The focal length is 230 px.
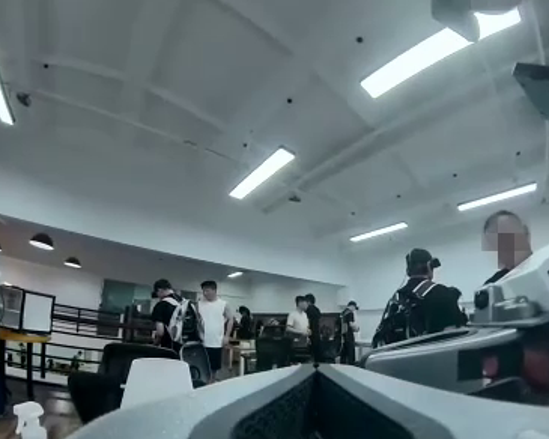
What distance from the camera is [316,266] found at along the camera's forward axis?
5174 millimetres

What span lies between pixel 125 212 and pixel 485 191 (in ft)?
19.823

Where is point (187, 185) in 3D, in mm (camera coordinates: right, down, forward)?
(-1553, -617, 4090)

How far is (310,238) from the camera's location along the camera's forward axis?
17.493ft

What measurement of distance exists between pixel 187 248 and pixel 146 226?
0.731 metres

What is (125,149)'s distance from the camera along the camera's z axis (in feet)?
11.891

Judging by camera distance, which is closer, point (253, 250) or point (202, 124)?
point (202, 124)

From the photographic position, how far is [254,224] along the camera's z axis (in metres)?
4.623

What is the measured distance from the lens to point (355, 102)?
2.476 meters

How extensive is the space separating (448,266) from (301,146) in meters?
3.797

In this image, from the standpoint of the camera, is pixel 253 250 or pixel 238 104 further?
pixel 253 250

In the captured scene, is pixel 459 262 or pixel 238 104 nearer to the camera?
pixel 238 104

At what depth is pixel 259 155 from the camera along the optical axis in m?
3.558

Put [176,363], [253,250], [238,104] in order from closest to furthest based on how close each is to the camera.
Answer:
[176,363]
[238,104]
[253,250]

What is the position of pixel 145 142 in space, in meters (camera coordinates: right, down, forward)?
(-2.053, -1.249, 3.473)

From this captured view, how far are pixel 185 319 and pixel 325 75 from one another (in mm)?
2853

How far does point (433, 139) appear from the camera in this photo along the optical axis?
256.1 cm

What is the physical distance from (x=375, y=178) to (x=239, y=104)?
2311 mm

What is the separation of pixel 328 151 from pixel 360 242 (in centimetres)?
309.0

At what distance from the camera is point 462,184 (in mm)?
3074

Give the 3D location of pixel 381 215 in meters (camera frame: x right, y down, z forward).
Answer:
(2.169, -0.122, 4.340)

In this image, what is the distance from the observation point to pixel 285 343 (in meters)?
2.681

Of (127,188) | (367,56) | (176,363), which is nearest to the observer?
(176,363)
